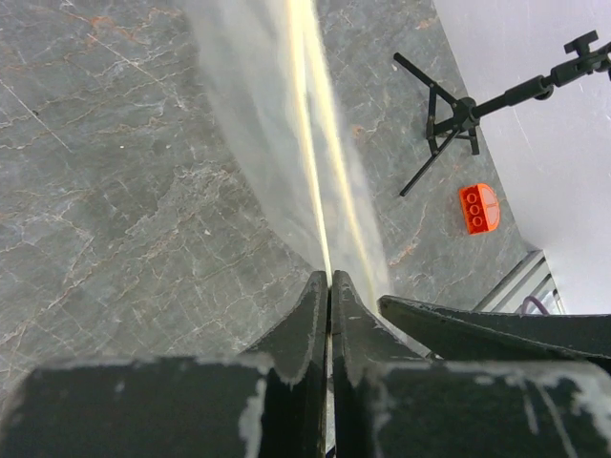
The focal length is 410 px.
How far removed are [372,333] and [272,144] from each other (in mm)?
324

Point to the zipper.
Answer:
(306, 143)

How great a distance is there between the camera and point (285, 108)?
1.343ft

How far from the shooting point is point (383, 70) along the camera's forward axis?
502mm

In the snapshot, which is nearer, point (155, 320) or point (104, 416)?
point (104, 416)

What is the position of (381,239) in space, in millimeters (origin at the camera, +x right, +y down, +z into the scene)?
(84, 12, 450)

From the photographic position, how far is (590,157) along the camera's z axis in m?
0.54

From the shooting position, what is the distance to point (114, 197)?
0.31 meters

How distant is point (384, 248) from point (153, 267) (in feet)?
0.79

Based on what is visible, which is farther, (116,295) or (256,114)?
(256,114)

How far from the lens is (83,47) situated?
12.40 inches

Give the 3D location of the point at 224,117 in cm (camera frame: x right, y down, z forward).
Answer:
(-7.0, -9.8, 36.9)

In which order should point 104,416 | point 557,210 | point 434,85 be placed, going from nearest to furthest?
point 104,416
point 434,85
point 557,210

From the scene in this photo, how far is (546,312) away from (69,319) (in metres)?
0.64

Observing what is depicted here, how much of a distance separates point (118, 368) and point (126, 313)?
0.29 meters

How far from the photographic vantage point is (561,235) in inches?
24.04

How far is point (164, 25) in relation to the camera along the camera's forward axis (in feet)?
1.16

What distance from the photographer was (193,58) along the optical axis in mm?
363
